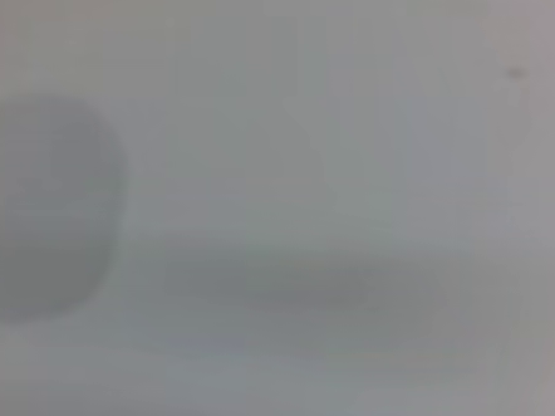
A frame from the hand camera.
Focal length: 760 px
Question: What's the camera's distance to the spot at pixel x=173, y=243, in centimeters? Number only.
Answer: 34.7

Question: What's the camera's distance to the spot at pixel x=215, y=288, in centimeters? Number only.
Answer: 33.2

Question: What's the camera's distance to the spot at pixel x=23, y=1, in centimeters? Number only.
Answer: 46.2

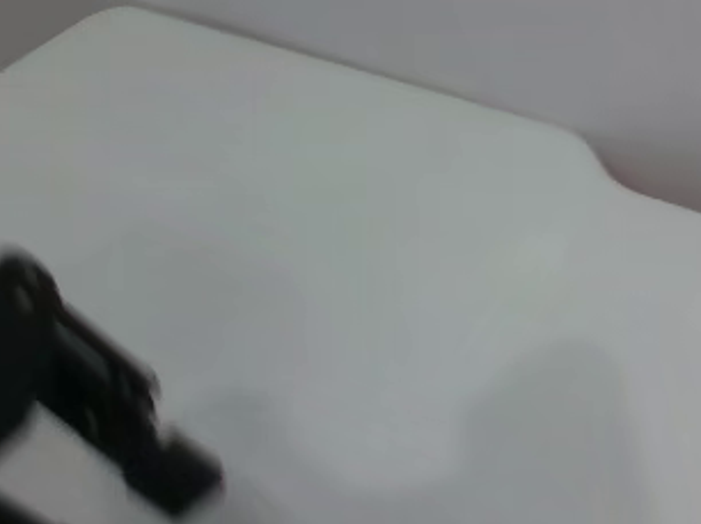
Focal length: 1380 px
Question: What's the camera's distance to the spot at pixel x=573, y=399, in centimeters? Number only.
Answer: 46.3

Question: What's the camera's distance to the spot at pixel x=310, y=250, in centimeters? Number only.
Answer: 57.2

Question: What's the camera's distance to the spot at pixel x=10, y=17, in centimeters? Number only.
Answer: 94.4

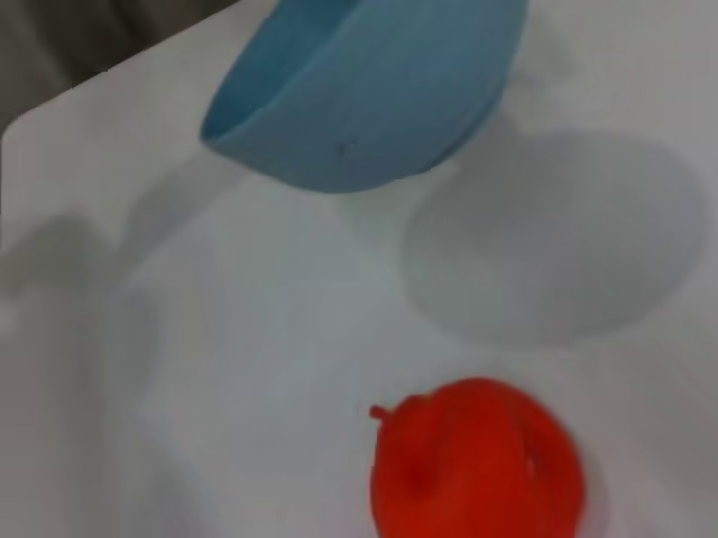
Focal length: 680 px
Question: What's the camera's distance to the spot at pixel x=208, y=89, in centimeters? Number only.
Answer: 56.2

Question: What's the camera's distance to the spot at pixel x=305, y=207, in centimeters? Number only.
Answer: 43.1

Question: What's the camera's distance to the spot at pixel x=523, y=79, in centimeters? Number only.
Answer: 44.6

